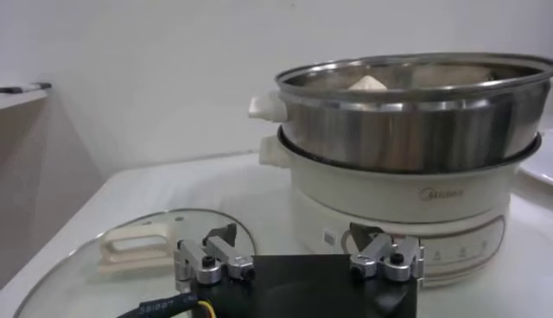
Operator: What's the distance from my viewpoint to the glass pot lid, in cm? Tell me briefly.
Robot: The glass pot lid is at a depth of 35.8 centimetres.
